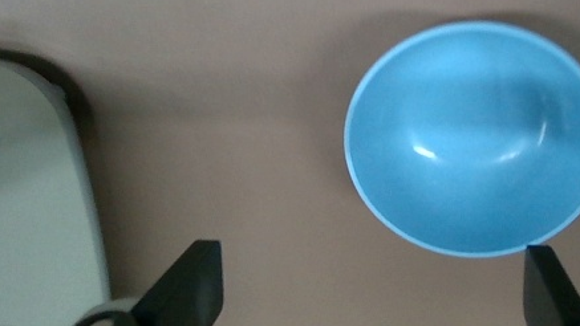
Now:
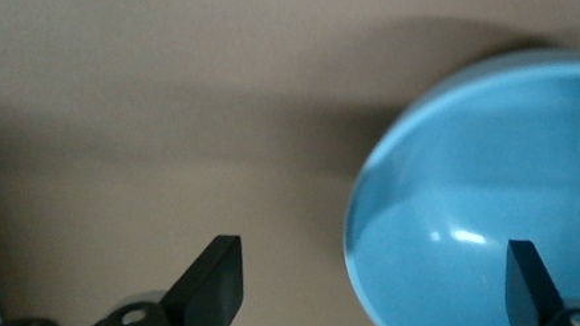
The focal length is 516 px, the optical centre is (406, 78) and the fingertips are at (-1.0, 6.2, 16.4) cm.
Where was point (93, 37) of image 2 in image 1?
[182, 32]
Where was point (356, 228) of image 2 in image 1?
[351, 145]
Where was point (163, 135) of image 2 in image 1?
[224, 98]
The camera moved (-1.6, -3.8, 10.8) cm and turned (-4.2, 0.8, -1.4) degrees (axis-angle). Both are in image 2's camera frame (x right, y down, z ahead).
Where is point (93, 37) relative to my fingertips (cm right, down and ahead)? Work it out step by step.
In image 1: (182, 32)
Lens distortion: small
With the camera's turn undone = (182, 32) rotated by (4.2, -0.8, 1.4) degrees = (173, -13)
Shift in x = 173 − 93 = 80 px
Pixels from centre = 173 − 406 = -233 px
Depth = (focal length × move right − pixels from centre × move ahead) / shift = (516 × (-1.6) − (-233) × 10.8) / 80 = (-825.6 − (-2516.4)) / 80 = 1690.8 / 80 = 21.1 cm
Right of the camera = (x − centre x) × depth / focal length = (93 − 406) × 21.1 / 516 = -12.8 cm
Down from the camera = (y − centre y) × depth / focal length = (37 − 78) × 21.1 / 516 = -1.7 cm
From the fingertips = (right, down, depth) − fingertips = (-12.8, -1.7, 21.1) − (-1.0, 6.2, 16.4) = (-11.8, -7.9, 4.7) cm
Would closing now pinch that exact spot? no
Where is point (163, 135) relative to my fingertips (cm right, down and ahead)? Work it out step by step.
In image 1: (224, 98)
Lens distortion: small
With the camera's turn undone = (224, 98) rotated by (4.2, -0.8, 1.4) degrees = (216, 56)
Shift in y = 56 − 135 = -79 px
Pixels from centre = 56 − 78 = -22 px
Depth = (focal length × move down − pixels from centre × move ahead) / shift = (516 × (-3.8) − (-22) × 10.8) / (-79) = (-1960.8 − (-237.6)) / (-79) = -1723.2 / (-79) = 21.8 cm
Right of the camera = (x − centre x) × depth / focal length = (163 − 406) × 21.8 / 516 = -10.3 cm
Down from the camera = (y − centre y) × depth / focal length = (135 − 78) × 21.8 / 516 = 2.4 cm
From the fingertips = (right, down, depth) − fingertips = (-10.3, 2.4, 21.8) − (-1.0, 6.2, 16.4) = (-9.3, -3.8, 5.4) cm
Would closing now pinch that exact spot? no
